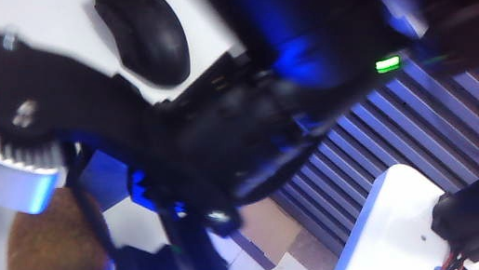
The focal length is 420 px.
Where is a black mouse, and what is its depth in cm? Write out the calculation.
Location: (147, 30)
Edges: (117, 45), (175, 16)
Apparent size = sqrt((175 - 117)**2 + (45 - 16)**2) = 65 px
Physical size ~ 5.8 cm
Depth = focal length * physical size / apparent size = 420 * 5.8 / 65 = 37.5 cm
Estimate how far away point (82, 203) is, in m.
0.208
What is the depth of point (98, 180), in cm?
21.5
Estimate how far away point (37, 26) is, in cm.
36.2
